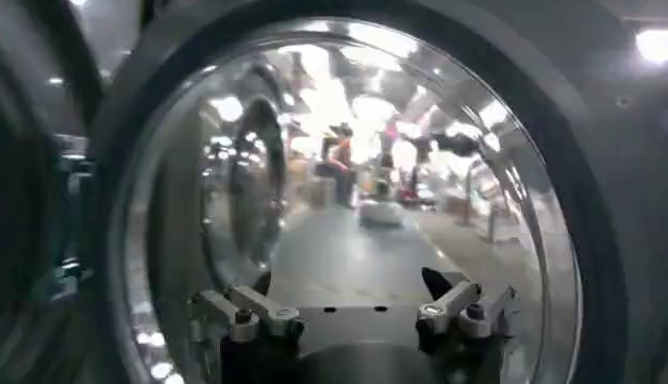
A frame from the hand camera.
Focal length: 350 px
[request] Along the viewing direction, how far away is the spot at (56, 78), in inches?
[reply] 13.8 in
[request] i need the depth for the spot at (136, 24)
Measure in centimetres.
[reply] 45.1 cm
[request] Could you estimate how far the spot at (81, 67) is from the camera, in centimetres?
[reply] 36.8 cm
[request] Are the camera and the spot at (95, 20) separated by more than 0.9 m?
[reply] No
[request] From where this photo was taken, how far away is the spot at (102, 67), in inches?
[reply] 15.5 in
